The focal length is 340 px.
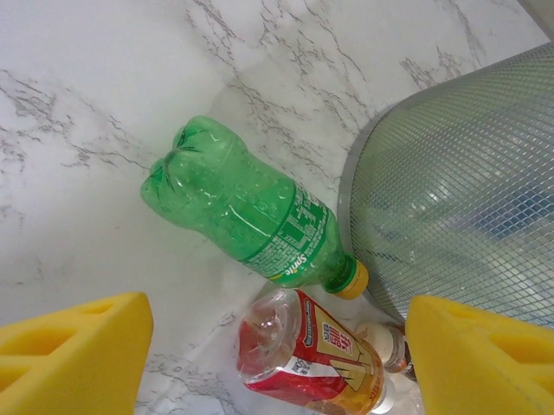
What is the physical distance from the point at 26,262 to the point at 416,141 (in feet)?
0.80

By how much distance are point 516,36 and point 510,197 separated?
0.36 meters

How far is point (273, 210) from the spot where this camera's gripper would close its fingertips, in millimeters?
95

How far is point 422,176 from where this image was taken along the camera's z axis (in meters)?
0.21

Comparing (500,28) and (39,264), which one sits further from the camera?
(500,28)

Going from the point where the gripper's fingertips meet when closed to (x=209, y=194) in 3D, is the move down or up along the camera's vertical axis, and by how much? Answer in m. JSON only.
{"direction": "up", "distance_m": 0.036}

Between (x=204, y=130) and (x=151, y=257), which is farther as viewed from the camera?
(x=151, y=257)

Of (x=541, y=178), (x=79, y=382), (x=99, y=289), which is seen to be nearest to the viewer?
(x=79, y=382)

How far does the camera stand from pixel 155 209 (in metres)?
0.18

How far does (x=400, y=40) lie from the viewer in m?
0.31

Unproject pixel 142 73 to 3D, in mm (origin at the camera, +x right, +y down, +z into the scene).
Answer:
(-83, -83, 209)

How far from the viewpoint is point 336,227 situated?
0.711ft

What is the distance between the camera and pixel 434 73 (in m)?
0.33

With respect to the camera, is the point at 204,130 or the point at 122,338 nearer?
the point at 122,338

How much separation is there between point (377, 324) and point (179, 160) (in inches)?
8.49

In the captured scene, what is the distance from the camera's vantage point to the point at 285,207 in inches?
7.42

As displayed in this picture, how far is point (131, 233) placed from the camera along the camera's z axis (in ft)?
0.68

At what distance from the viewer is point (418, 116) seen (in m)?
0.23

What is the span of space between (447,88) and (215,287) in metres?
0.21

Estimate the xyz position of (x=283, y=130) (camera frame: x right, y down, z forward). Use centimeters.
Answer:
(0.6, -5.7, 25.6)

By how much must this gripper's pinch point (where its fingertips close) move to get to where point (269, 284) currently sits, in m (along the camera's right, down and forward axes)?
(-0.006, 0.029, 0.158)

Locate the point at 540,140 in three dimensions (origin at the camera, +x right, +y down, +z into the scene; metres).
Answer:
(0.120, -0.030, 0.153)

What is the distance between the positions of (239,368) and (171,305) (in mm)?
59

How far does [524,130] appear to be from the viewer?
0.16 metres

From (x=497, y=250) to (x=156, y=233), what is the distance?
0.19 m

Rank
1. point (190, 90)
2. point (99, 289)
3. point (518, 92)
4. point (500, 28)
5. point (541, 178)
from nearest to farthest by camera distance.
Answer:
1. point (541, 178)
2. point (518, 92)
3. point (99, 289)
4. point (190, 90)
5. point (500, 28)

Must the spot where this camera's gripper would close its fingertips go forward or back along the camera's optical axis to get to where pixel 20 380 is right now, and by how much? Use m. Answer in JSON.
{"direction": "back", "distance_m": 0.040}
